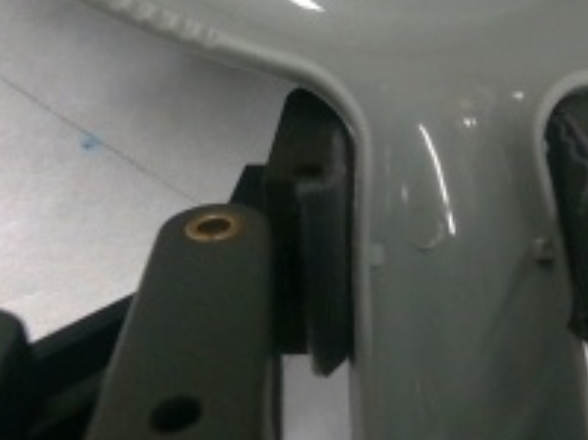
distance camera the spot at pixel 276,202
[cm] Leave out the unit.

7.9

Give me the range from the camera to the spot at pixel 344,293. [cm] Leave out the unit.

8.3

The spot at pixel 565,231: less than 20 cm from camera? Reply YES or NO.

YES

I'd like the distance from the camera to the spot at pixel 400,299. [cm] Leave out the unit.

8.5

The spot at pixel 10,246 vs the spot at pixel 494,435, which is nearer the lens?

spot at pixel 494,435

